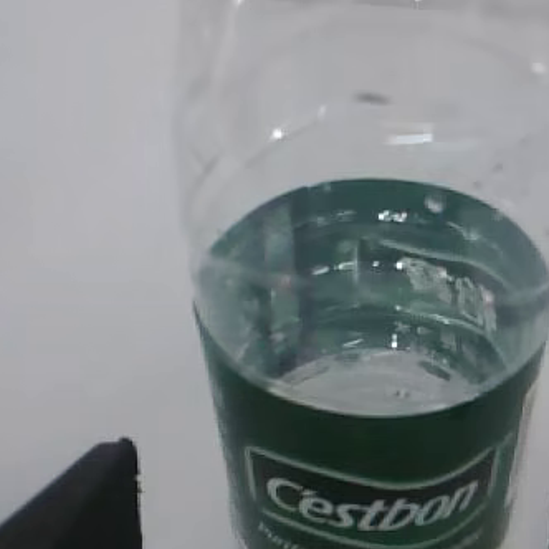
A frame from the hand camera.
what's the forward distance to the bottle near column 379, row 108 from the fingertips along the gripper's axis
Approximately 0.248 m.
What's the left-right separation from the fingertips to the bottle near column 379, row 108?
It's 0.022 m right.
